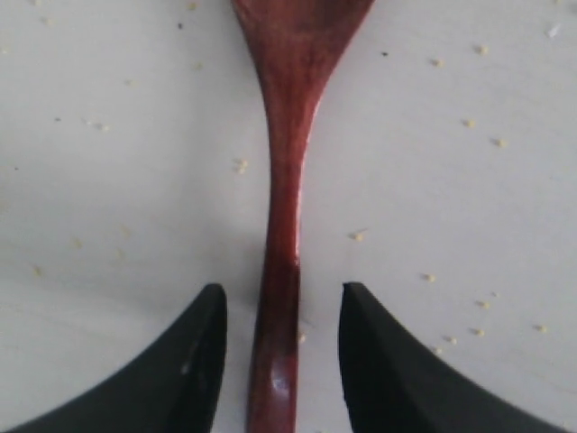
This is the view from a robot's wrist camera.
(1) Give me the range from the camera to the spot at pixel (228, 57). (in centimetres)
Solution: 11.6 centimetres
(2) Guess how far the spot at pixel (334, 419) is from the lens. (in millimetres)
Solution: 144 millimetres
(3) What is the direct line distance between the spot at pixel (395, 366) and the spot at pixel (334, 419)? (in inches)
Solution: 3.0 inches
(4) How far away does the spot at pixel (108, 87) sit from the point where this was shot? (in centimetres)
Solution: 11.8 centimetres
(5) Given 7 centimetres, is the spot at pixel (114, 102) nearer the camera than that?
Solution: no
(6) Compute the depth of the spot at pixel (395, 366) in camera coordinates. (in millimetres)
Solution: 79 millimetres
